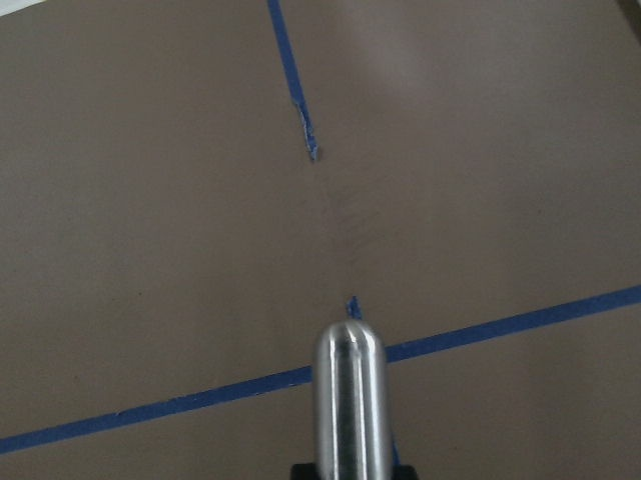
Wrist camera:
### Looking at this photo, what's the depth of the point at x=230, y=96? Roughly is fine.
Roughly 37 cm from the viewpoint.

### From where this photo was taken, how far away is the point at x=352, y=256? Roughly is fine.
The camera is 31 cm from the point at x=352, y=256.

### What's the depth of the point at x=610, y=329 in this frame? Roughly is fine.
That's 27 cm.

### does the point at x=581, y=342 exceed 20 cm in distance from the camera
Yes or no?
yes

